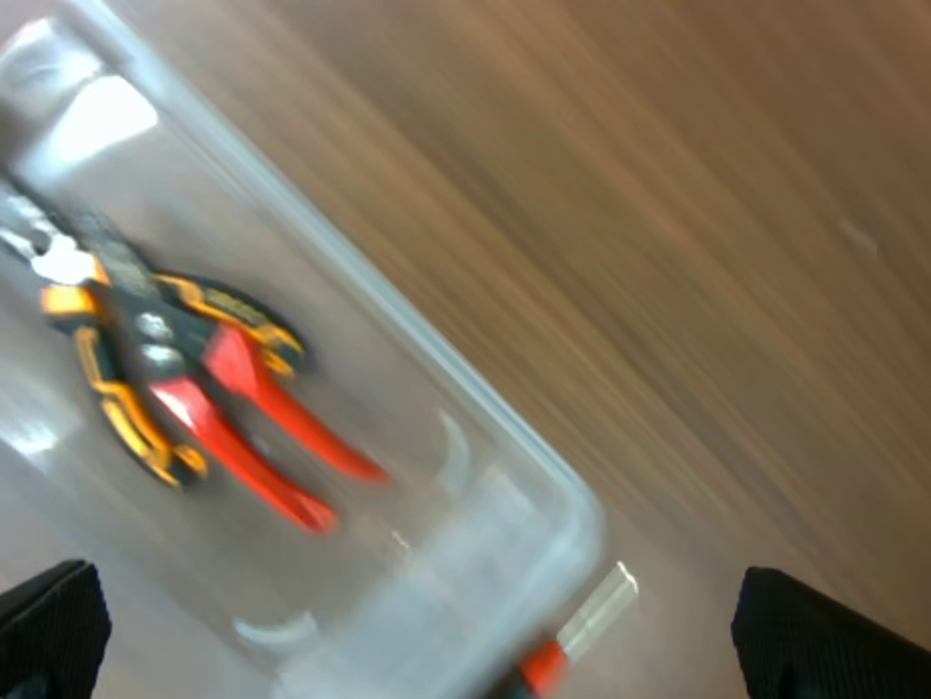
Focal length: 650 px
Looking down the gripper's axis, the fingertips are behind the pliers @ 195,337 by 183 millimeters.
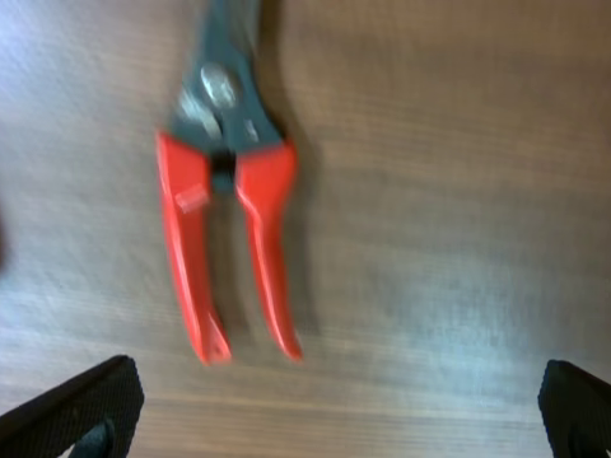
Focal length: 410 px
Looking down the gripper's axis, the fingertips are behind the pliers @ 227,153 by 79 millimeters.
